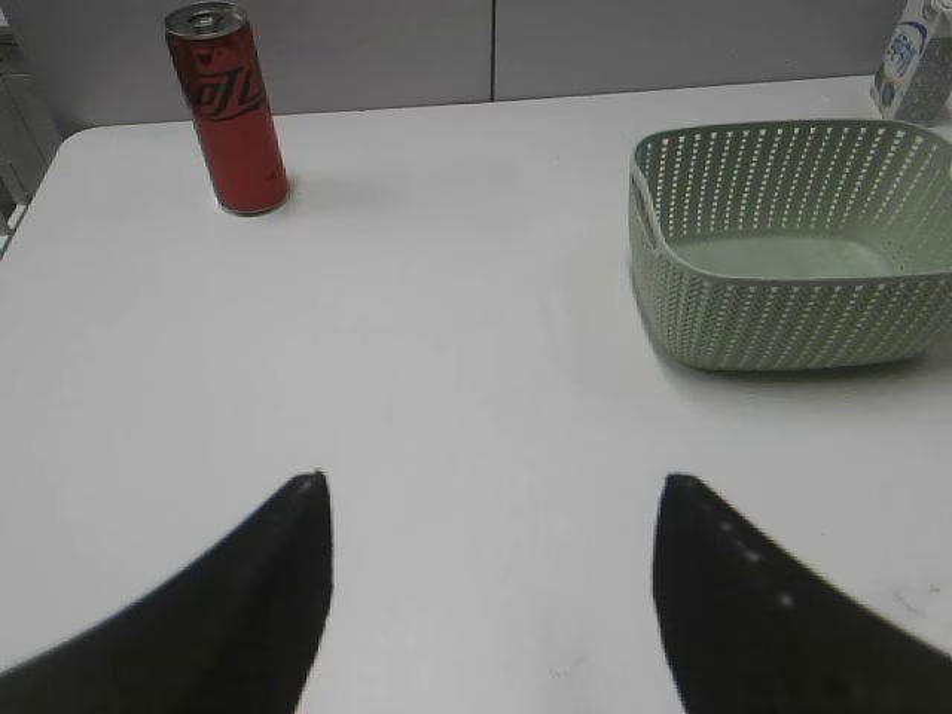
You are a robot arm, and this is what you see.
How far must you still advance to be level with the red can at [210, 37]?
Around 0.40 m forward.
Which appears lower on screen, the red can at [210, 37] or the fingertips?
The fingertips are lower in the photo.
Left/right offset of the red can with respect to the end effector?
Something like 0.17 m left.
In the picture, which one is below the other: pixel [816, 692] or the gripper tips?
Pixel [816, 692] appears below the gripper tips in the picture.
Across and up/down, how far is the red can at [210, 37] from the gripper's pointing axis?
You'd move 0.17 m left and 0.09 m up.
